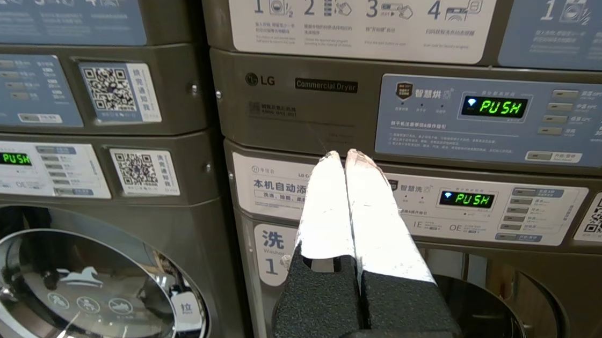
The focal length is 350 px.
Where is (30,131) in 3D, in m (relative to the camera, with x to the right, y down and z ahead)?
(-0.412, -0.057, 0.550)

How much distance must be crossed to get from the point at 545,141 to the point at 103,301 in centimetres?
89.1

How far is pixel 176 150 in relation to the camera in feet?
1.816

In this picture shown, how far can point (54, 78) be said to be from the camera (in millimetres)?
497

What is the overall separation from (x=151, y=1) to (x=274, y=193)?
298 mm

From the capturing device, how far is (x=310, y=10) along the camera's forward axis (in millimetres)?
387

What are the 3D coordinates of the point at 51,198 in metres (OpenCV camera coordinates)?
(-0.433, 0.052, 0.622)

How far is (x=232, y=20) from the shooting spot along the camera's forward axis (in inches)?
16.36

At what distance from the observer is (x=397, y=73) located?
0.400m

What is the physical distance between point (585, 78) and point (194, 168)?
53.6 centimetres

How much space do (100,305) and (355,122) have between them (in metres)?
0.730

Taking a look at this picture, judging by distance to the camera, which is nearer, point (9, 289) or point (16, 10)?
point (16, 10)

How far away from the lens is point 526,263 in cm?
52.5

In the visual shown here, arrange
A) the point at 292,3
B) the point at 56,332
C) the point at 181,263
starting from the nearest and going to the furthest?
the point at 292,3 < the point at 181,263 < the point at 56,332

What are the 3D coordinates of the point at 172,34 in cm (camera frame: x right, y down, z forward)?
(-16.9, -17.8, 47.2)

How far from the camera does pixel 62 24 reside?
1.508 ft

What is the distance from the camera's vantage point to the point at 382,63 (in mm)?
397

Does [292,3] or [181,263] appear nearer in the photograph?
[292,3]

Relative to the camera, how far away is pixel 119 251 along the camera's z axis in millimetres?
695

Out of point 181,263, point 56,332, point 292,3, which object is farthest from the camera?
point 56,332

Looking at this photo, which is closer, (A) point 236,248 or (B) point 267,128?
(B) point 267,128

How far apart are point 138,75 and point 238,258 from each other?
40.1cm

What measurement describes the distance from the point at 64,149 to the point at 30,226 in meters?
0.236
